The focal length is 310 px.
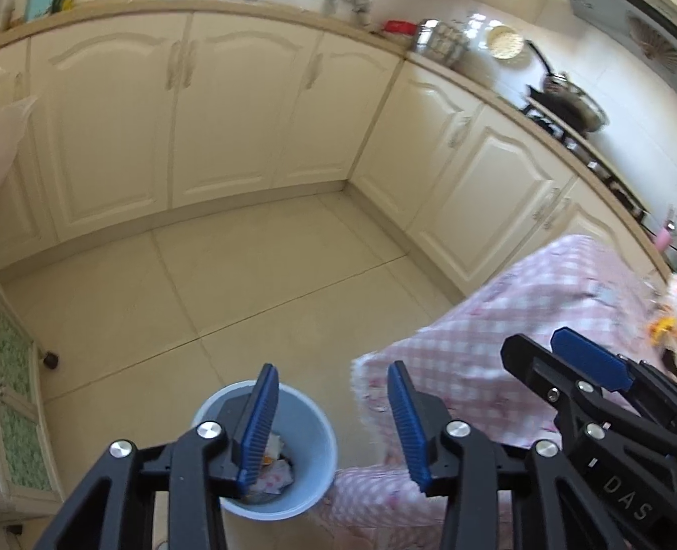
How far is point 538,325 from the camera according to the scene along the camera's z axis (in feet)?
0.793

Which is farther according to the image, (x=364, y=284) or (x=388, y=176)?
(x=388, y=176)

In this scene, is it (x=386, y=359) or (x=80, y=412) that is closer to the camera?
(x=386, y=359)

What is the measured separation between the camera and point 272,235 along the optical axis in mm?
1146

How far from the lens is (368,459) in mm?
706

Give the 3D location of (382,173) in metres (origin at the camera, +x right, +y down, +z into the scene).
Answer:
(0.197, -0.453, 1.318)

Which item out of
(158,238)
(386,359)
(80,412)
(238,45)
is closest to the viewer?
(386,359)

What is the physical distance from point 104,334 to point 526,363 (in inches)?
36.29

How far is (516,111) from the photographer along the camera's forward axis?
797mm

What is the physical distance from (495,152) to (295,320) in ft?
2.911

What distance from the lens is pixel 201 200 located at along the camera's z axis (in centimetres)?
101.6

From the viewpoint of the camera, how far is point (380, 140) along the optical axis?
126.4cm

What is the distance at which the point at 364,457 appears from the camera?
70.7 cm

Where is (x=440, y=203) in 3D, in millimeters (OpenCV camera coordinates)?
(405, -287, 1152)

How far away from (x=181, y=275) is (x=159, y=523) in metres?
0.724

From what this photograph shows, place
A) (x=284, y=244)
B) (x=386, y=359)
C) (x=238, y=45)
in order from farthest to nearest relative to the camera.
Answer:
(x=284, y=244), (x=238, y=45), (x=386, y=359)

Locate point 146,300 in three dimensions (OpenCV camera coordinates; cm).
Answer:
(-56.6, 6.8, 78.1)

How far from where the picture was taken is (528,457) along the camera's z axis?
0.061 meters

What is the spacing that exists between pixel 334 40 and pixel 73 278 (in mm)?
1147

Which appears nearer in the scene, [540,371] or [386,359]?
[540,371]

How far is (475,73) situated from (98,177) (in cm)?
174.8

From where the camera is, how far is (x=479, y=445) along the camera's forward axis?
0.066 meters

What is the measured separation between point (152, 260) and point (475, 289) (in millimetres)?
1188
